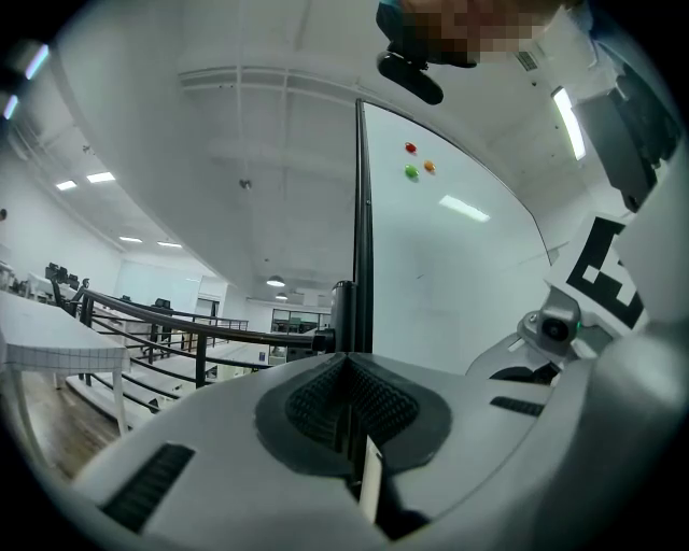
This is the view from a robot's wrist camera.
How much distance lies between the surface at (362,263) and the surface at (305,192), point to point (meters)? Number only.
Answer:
3.068
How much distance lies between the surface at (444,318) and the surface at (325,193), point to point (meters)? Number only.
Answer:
3.068
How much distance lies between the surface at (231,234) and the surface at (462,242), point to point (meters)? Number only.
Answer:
4.317
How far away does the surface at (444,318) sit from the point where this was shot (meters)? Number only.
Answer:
0.185
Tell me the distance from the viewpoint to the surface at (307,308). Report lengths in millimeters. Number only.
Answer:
5281
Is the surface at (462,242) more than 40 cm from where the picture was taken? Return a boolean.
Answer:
False
